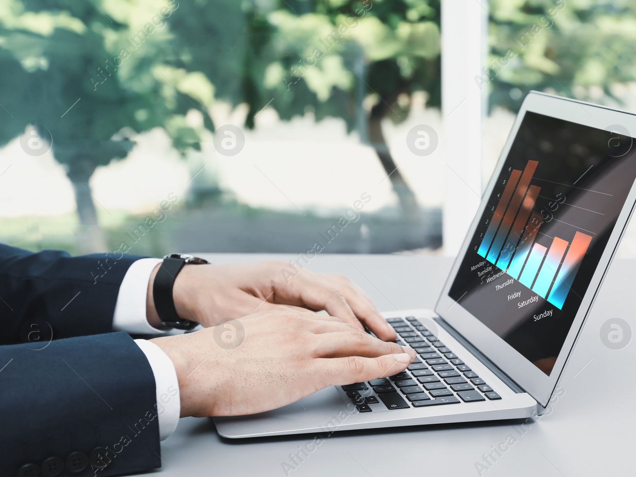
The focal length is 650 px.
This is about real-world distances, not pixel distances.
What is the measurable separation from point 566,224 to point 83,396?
1.89 ft

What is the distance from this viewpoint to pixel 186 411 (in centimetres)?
68

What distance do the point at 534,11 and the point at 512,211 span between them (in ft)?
7.75

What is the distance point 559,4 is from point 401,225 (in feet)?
4.19

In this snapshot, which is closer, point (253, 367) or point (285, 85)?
point (253, 367)

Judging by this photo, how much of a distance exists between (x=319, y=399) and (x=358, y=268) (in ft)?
2.04

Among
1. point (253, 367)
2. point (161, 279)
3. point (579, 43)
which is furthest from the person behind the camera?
point (579, 43)

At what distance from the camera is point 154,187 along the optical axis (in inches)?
132

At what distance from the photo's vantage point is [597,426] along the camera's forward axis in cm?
70

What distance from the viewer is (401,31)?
10.3 ft

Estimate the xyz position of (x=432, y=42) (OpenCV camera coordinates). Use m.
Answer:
(0.56, -0.95, 3.13)

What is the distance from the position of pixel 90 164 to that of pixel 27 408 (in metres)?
2.96

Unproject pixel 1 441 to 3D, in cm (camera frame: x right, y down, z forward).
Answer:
(-29, 19, 60)

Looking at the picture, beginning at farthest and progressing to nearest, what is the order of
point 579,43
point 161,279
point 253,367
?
point 579,43 → point 161,279 → point 253,367

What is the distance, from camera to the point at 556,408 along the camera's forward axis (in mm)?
742

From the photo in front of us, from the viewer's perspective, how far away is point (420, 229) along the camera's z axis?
338 cm

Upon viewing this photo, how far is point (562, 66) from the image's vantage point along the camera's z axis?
2.97m

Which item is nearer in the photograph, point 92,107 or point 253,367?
point 253,367

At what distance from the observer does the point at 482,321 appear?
2.94 ft

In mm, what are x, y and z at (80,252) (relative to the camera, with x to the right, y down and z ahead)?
(-1272, 78, 3483)

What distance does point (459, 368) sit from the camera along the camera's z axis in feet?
2.67

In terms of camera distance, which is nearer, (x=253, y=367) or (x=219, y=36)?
(x=253, y=367)

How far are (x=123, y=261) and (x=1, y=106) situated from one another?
277 cm
